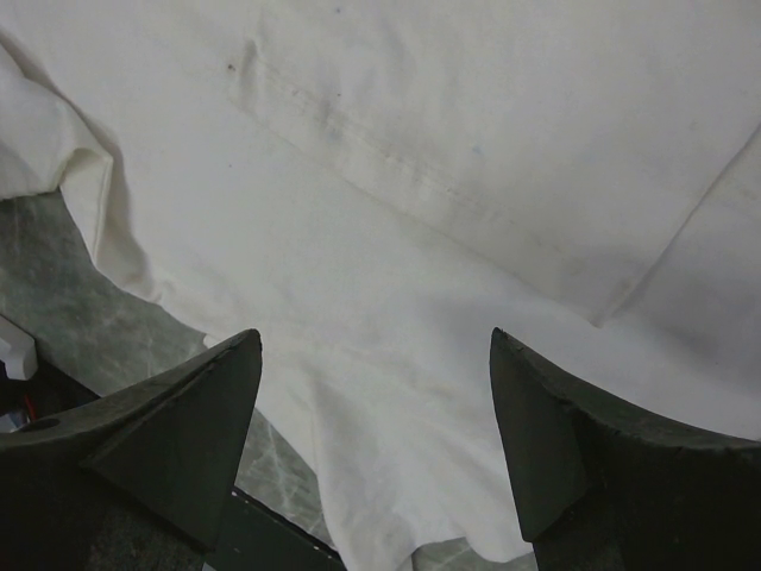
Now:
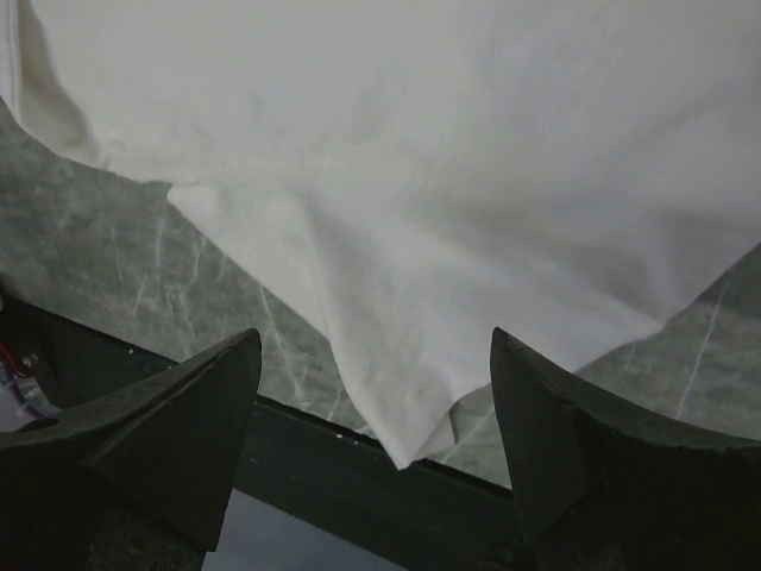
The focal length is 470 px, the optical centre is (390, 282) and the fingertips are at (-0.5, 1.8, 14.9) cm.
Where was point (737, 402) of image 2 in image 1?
out of view
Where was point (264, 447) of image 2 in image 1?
[248, 540]
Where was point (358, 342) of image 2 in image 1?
[342, 491]
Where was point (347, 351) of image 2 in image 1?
[332, 496]
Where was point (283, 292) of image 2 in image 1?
[285, 430]
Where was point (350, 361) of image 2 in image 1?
[332, 504]
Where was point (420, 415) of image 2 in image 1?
[385, 556]
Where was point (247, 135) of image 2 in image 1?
[276, 317]
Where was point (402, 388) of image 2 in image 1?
[373, 531]
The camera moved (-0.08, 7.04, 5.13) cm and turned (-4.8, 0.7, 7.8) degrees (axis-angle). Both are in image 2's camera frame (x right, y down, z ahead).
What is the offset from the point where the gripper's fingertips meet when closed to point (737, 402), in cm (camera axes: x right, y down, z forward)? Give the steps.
Same point in image 1: out of view, so can't triangulate
Depth by eye: about 17.5 cm
Right of the camera: about 13.2 cm
Down from the camera: about 4.5 cm
From the fingertips = (right, down, depth) - fingertips = (13.2, 4.5, 17.5) - (-0.5, 1.8, 14.9) = (13.7, 2.7, 2.6) cm
Would the fingertips close on that exact spot? no
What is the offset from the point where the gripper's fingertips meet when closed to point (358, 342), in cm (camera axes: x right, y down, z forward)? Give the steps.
Same point in image 1: (342, 491)
Lens distortion: small
With the camera's turn undone = (342, 491) rotated by (4.8, -0.7, -7.8) degrees = (363, 450)
Parallax in y = 450 - 342 = 108 px
Pixels from centre = 450 - 282 = 168 px
Depth = (focal length * move down - pixels from centre * move ahead) / parallax = (470 * 7.04 - 168 * 5.13) / 108 = (3308.8 - 861.84) / 108 = 2446.96 / 108 = 22.7 cm
Right of the camera = (x - centre x) * depth / focal length = (358 - 390) * 22.7 / 470 = -1.5 cm
Down from the camera = (y - centre y) * depth / focal length = (342 - 282) * 22.7 / 470 = 2.9 cm
From the fingertips = (right, down, depth) - fingertips = (-1.5, 2.9, 22.7) - (-0.5, 1.8, 14.9) = (-1.0, 1.1, 7.8) cm
Would the fingertips close on that exact spot? no
